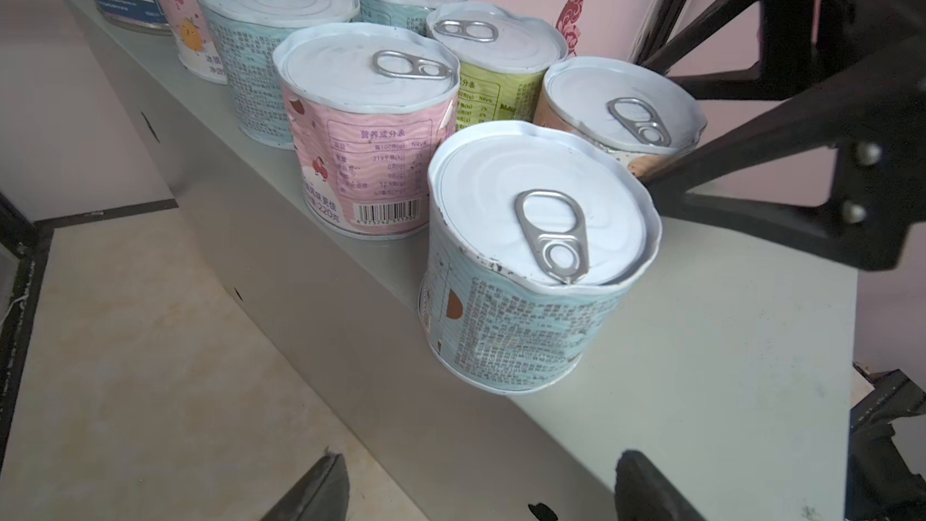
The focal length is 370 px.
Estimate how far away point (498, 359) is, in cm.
12.3
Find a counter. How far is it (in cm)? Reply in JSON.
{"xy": [718, 361], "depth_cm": 16.4}
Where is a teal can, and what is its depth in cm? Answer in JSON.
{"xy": [533, 268], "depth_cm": 10.1}
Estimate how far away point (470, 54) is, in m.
0.178
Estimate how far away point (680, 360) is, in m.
0.162
